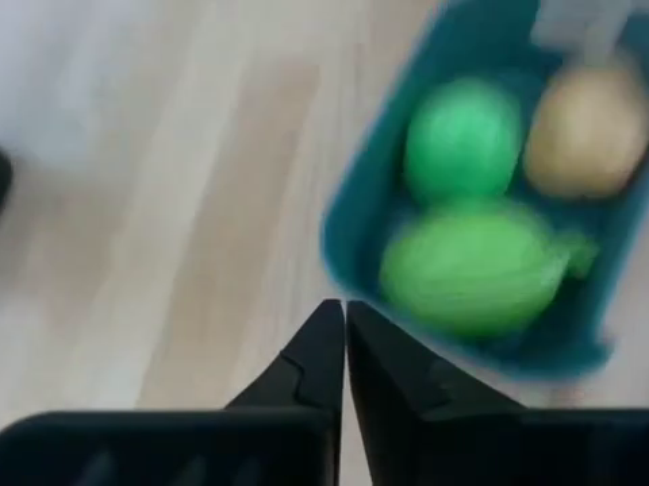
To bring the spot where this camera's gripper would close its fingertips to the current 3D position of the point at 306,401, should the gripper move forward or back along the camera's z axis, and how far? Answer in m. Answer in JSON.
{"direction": "back", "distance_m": 0.050}

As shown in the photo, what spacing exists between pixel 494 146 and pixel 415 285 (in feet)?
0.198

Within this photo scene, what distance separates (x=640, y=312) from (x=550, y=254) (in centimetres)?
5.8

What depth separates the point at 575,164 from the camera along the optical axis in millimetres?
175

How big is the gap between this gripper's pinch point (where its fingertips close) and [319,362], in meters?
0.038

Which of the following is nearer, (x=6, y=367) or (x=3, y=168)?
(x=6, y=367)

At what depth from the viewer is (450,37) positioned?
0.189 m

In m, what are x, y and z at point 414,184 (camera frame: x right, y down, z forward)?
(0.037, -0.024, 0.184)

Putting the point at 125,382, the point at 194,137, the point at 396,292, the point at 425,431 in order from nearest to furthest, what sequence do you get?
the point at 425,431 → the point at 396,292 → the point at 125,382 → the point at 194,137

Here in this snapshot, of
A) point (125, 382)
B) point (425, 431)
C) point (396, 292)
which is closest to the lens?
point (425, 431)

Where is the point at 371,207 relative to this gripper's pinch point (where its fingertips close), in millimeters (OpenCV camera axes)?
(14, -35, 73)

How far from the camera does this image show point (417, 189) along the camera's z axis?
0.185 meters

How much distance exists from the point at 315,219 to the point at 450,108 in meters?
0.083

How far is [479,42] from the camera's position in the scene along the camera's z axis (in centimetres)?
19.4

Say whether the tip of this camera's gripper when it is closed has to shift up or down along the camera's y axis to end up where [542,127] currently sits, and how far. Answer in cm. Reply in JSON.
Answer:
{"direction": "up", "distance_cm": 6.7}

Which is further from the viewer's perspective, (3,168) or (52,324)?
(3,168)

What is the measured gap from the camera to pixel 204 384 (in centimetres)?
20.9

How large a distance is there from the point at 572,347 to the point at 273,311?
0.125 m

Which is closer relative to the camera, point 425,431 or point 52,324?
point 425,431

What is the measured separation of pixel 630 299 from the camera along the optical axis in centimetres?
18.2

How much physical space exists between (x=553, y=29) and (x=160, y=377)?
238mm

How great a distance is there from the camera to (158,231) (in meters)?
0.238

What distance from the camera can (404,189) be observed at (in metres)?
0.201

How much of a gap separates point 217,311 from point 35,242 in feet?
0.423

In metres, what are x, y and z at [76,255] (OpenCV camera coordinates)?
(-0.143, 0.007, 0.245)

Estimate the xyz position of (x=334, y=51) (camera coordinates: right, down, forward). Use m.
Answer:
(0.005, -0.107, 0.247)

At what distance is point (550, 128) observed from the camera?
17.8cm
